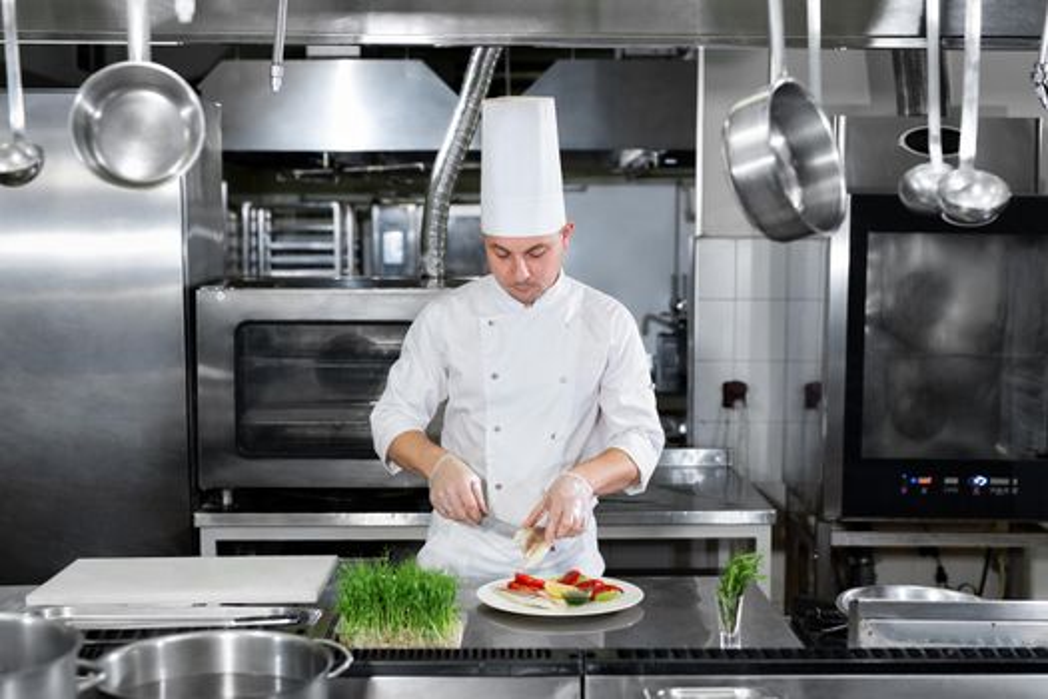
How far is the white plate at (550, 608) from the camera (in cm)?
199.8
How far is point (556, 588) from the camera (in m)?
2.041
